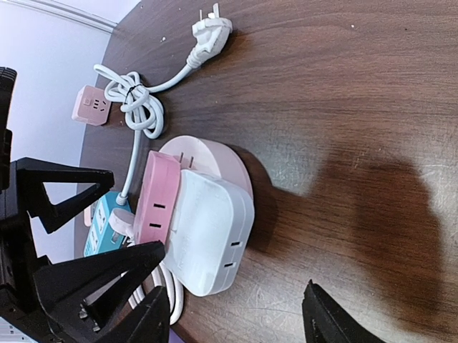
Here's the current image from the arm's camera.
Operator: Which direction along the image's vertical axis must the gripper shift to point at the pink socket block at (161, 178)?
Robot: up
Operator: From the tips of the fingers, how far forward along the approach axis is the white plug at (212, 30)? Roughly is fine.
Robot: 0.15 m
Operator: Compute the lateral displacement of the white plug at (212, 30) from the center of the fingertips. Roughly is fine.
Robot: left: 0.02 m
Operator: 0.1 m forward along the gripper axis — would that still leave it short of the pink socket block at (161, 178)?
Robot: no
Operator: State the lateral offset of the pink socket block at (161, 178) with respect to the gripper tips. Roughly is fine.
Robot: left: 0.04 m
Operator: In the wrist image, what vertical offset does the white plug at (212, 30) have from the end effector's pointing axis? Roughly is fine.
Robot: up: 0.12 m
